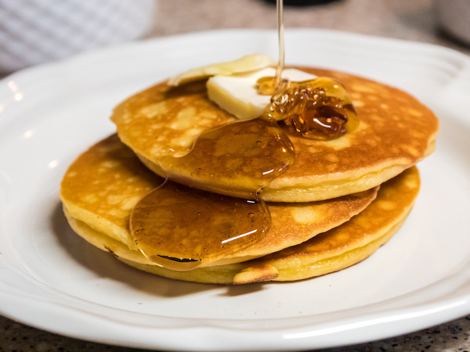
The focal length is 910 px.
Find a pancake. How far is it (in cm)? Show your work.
Pixel: (315, 161)
Edges: (119, 130), (434, 147)
Apparent size = √((434 - 119)² + (147 - 130)²) = 315 px
Physical size ≈ 10.1 cm
Depth = focal length · physical size / apparent size = 910 · 10.1 / 315 = 29.2 cm
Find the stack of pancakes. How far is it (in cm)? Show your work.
Pixel: (300, 199)
Edges: (61, 187), (419, 178)
Apparent size = √((419 - 61)² + (187 - 178)²) = 358 px
Physical size ≈ 11.1 cm
Depth = focal length · physical size / apparent size = 910 · 11.1 / 358 = 28.2 cm
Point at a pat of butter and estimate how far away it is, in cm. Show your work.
Pixel: (246, 91)
Edges: (211, 99), (315, 76)
Apparent size = √((315 - 211)² + (99 - 76)²) = 107 px
Physical size ≈ 3.5 cm
Depth = focal length · physical size / apparent size = 910 · 3.5 / 107 = 29.8 cm
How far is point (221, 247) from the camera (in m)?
0.253
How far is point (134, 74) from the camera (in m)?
0.383
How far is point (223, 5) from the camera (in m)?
0.540
